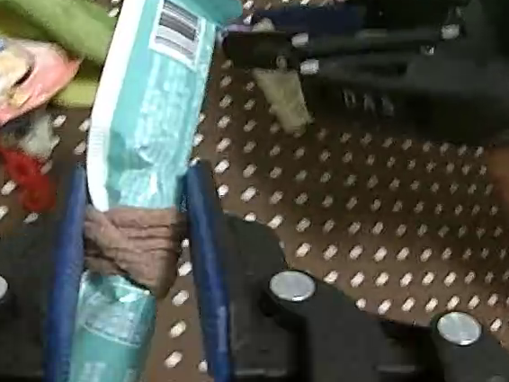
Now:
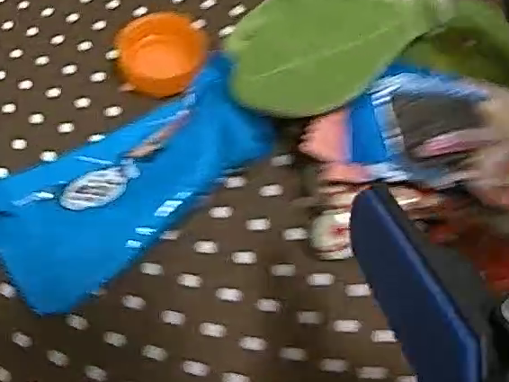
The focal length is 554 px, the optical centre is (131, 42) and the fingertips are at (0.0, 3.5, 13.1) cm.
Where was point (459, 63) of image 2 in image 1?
[8, 28]
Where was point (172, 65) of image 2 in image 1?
out of view
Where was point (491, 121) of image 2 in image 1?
out of view
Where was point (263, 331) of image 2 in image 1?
out of view
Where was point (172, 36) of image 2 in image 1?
out of view
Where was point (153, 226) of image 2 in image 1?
out of view
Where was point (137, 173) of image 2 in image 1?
out of view
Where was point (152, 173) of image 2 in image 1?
out of view
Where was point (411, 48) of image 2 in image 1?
out of view
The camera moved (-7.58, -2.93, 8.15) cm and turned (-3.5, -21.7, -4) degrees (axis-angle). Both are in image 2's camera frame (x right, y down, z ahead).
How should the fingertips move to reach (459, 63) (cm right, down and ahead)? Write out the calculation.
Same point in image 1: (8, 28)
Lens distortion: too large to triangulate
Depth: about 16.1 cm
Right of the camera: about 10.9 cm
Down from the camera: about 0.7 cm
From the fingertips = (right, down, depth) - fingertips = (10.9, 0.7, 16.1) - (0.0, 3.5, 13.1) = (10.9, -2.8, 3.0) cm
Would closing now pinch that exact spot? no
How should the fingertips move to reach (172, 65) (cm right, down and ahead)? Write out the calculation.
Same point in image 1: out of view, so can't triangulate
Depth: about 19.5 cm
Right of the camera = (x - centre x) * depth / focal length = (172 - 131) * 19.5 / 554 = 1.4 cm
Down from the camera = (y - centre y) * depth / focal length = (65 - 42) * 19.5 / 554 = 0.8 cm
From the fingertips = (right, down, depth) - fingertips = (1.4, 0.8, 19.5) - (0.0, 3.5, 13.1) = (1.4, -2.7, 6.4) cm
Would closing now pinch that exact spot? no
